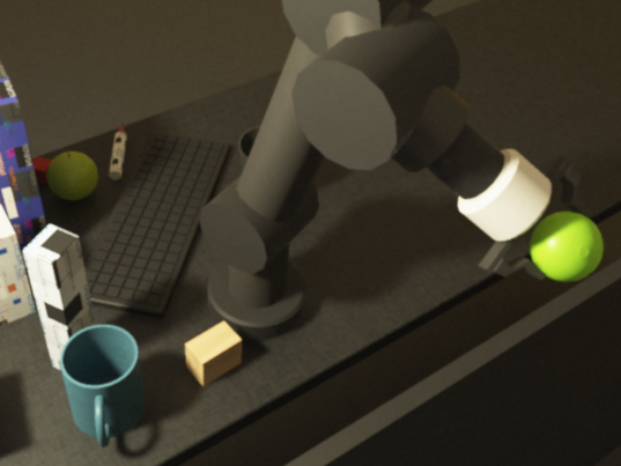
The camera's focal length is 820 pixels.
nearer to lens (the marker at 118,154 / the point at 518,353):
The point at 518,353.
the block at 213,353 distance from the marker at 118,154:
43 centimeters.
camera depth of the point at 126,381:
90 centimeters.
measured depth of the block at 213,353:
99 centimeters.
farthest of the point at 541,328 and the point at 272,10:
The point at 272,10.
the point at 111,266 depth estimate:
112 centimeters.
